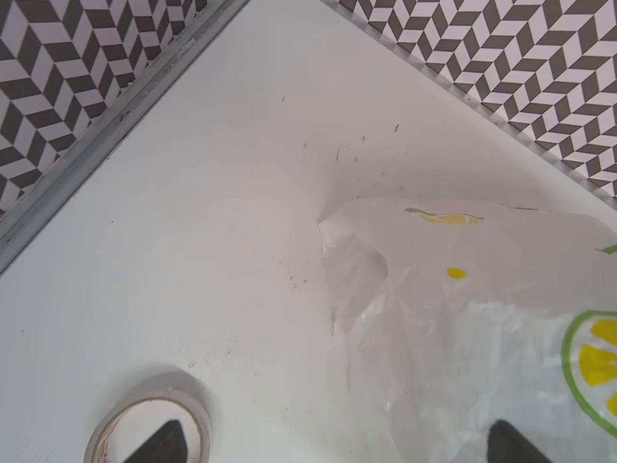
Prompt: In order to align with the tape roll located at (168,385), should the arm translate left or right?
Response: left

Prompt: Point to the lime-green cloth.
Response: not in frame

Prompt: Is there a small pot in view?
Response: no

